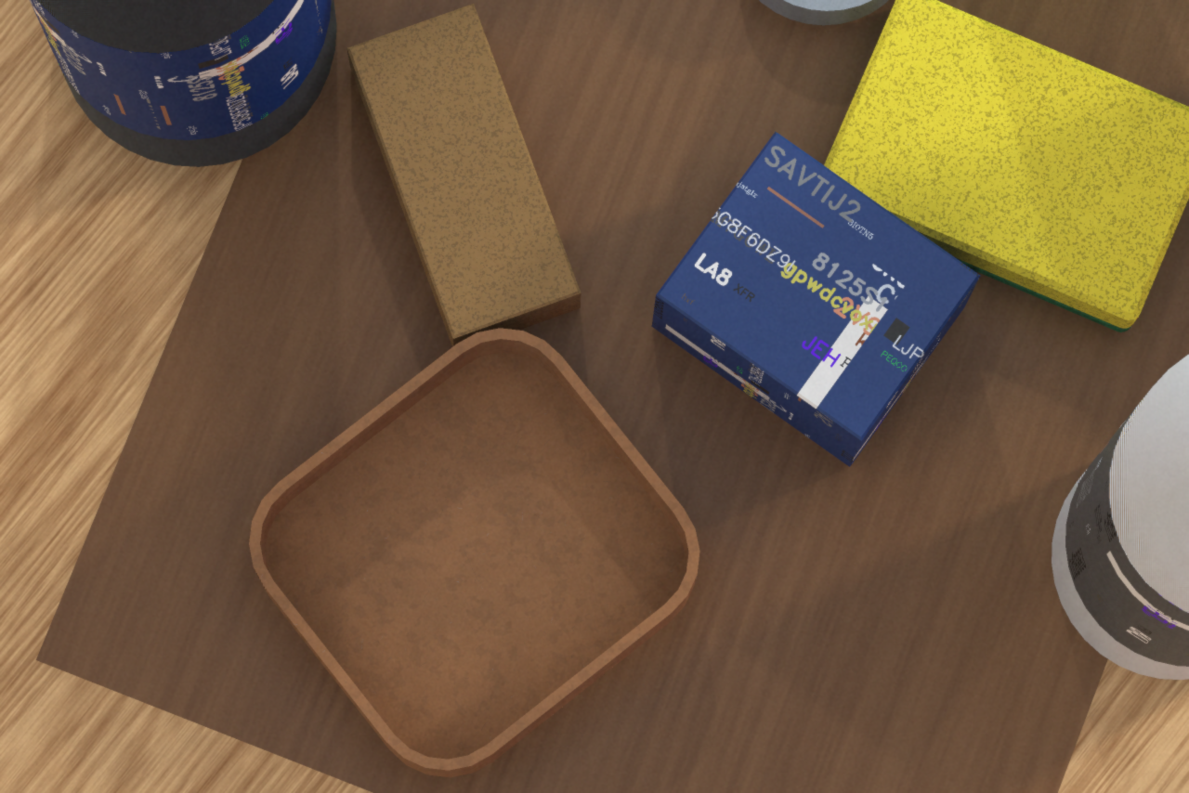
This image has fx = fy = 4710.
The estimated depth of the box located at (812, 298) from the camera is 1.41m.
A straight line from the box located at (812, 298) to the tray located at (475, 552) would be 0.13m long.
The camera sees the tray located at (475, 552) at a depth of 1.45m.
The estimated depth of the surface at (460, 509) from the camera is 1.45m.
The image puts the surface at (398, 524) at a depth of 1.45m.
Straight-line distance, the surface at (287, 253) to the surface at (569, 128): 0.10m.
